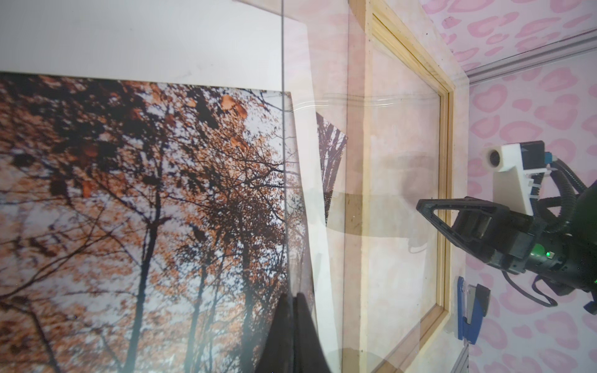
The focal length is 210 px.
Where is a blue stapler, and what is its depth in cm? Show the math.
Location: (473, 296)
Opposite edges: (473, 286), (473, 344)
Size in the image = 344 − 286 = 58 px
True size ≈ 13.8 cm
Depth = focal length × true size ÷ size in the image = 210 × 13.8 ÷ 58 = 50.0 cm
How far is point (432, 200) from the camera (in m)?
0.287
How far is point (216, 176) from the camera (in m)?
0.131
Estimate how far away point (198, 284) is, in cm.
12.4
